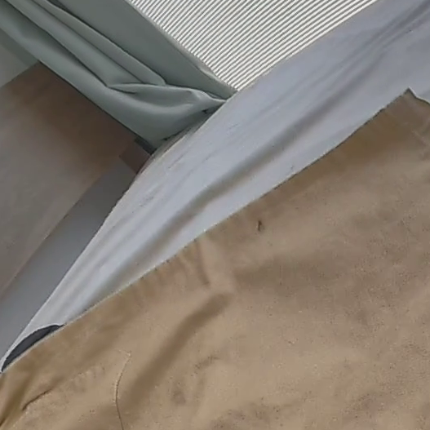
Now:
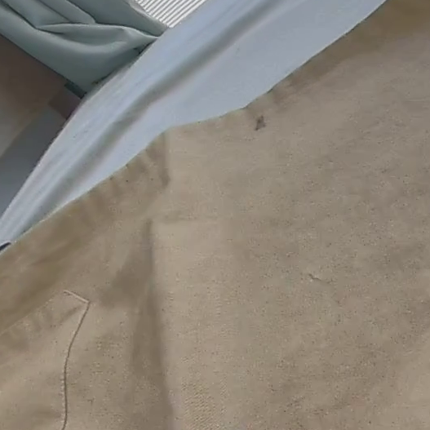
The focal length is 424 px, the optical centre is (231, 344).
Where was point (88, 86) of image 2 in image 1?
[156, 143]
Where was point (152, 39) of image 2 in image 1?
[217, 106]
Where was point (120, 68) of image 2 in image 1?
[185, 132]
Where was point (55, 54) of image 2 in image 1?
[126, 112]
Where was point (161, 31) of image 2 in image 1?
[226, 96]
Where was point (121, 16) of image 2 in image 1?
[190, 79]
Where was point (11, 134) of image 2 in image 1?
[81, 187]
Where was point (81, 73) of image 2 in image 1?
[150, 131]
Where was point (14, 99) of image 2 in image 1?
[85, 153]
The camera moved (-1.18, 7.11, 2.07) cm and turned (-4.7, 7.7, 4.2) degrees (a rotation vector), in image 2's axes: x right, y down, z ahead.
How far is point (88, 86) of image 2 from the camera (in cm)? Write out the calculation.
In image 1: (156, 143)
Lens distortion: too large to triangulate
Depth ~ 107.7 cm
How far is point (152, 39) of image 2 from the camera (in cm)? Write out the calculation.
In image 1: (217, 106)
Lens distortion: too large to triangulate
Depth ~ 94.1 cm
